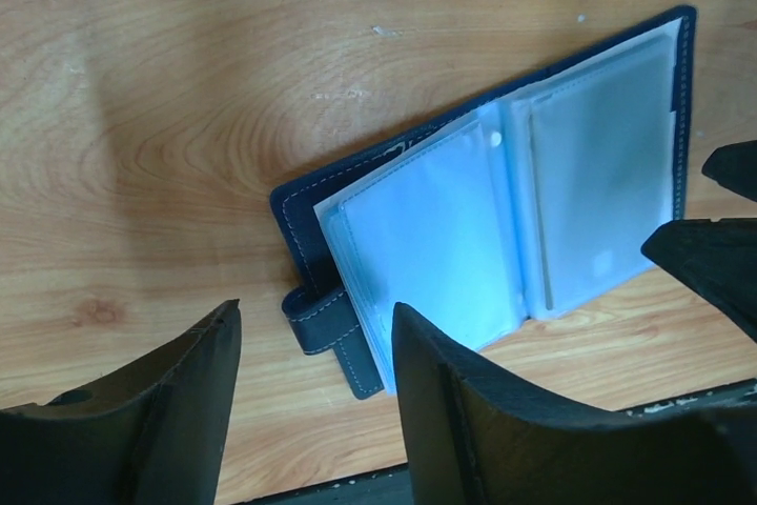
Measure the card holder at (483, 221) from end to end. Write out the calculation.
Actual span ≈ 16.7 cm
Edges: (284, 312), (688, 130)
Apparent span = √((688 - 284)² + (312 - 130)²) = 443 px
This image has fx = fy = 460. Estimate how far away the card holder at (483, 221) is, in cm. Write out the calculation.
Depth = focal length · actual span / apparent span = 460 · 16.7 / 443 = 17.3 cm
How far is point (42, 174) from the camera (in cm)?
12.7
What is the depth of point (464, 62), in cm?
14.3
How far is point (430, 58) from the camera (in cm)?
14.0
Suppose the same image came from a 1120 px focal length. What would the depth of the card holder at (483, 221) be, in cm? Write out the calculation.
Depth = focal length · actual span / apparent span = 1120 · 16.7 / 443 = 42.2 cm
